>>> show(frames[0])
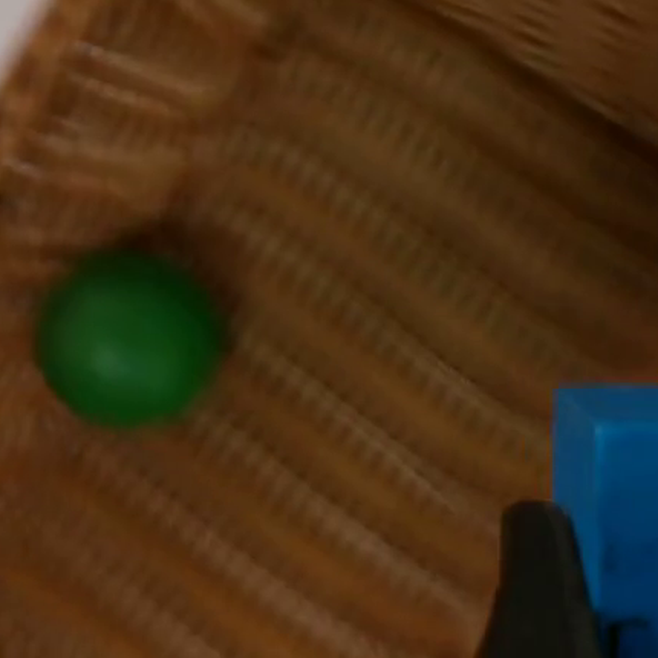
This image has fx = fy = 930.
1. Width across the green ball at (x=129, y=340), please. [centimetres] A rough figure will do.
Approximately 4 centimetres.
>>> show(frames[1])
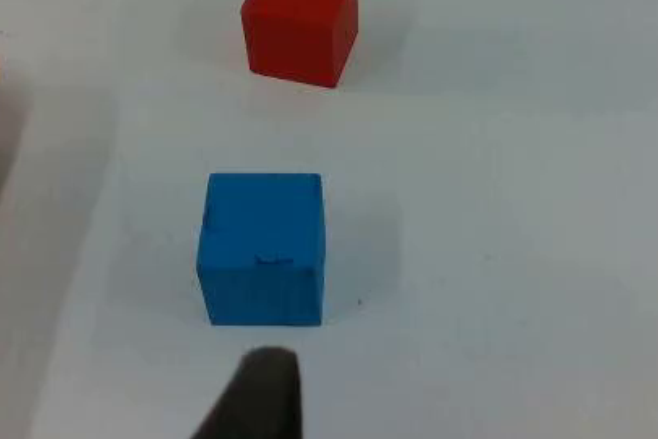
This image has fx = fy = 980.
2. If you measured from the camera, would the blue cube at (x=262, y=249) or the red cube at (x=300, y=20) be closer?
The nearer one is the blue cube.
